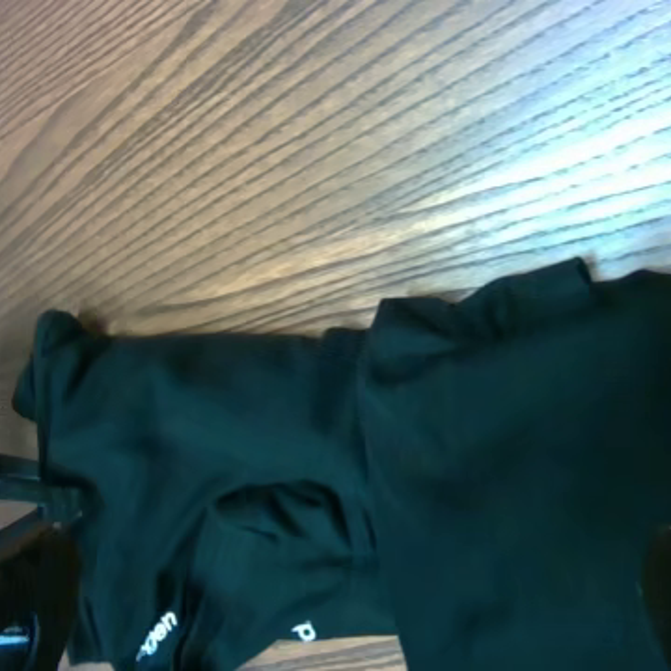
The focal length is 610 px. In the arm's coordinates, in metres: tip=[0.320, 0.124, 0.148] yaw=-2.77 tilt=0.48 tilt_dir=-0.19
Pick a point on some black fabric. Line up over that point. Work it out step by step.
Black fabric: pixel (412, 476)
Going straight down, the gripper lands at: (515, 369)
Offset right in the image ~ -0.035 m
Offset up in the image ~ -0.044 m
Image right, in the arm's axes = (cos(yaw), sin(yaw)) = (cos(-2.77), sin(-2.77)) = (-0.932, -0.363)
Image up, in the arm's axes = (-sin(yaw), cos(yaw)) = (0.363, -0.932)
Move = offset right * image right + offset up * image up = -0.035 * (-0.932, -0.363) + (-0.044) * (0.363, -0.932) = (0.017, 0.054) m
New position = tip + move = (0.320, 0.124) + (0.017, 0.054) = (0.337, 0.178) m
Distance to move = sqrt(0.017**2 + 0.054**2) = 0.057 m
Lined up already (within 0.02 m)? 0.057 >= 0.02, so no
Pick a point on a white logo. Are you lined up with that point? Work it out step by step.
White logo: pixel (168, 623)
Going straight down, the gripper lands at: (515, 369)
Offset right in the image ~ -0.154 m
Offset up in the image ~ -0.139 m
Image right, in the arm's axes = (cos(yaw), sin(yaw)) = (cos(-2.77), sin(-2.77)) = (-0.932, -0.363)
Image up, in the arm's axes = (-sin(yaw), cos(yaw)) = (0.363, -0.932)
Move = offset right * image right + offset up * image up = -0.154 * (-0.932, -0.363) + (-0.139) * (0.363, -0.932) = (0.093, 0.185) m
New position = tip + move = (0.320, 0.124) + (0.093, 0.185) = (0.413, 0.309) m
Distance to move = sqrt(0.093**2 + 0.185**2) = 0.207 m
Lined up (within 0.02 m)? 0.207 >= 0.02, so no
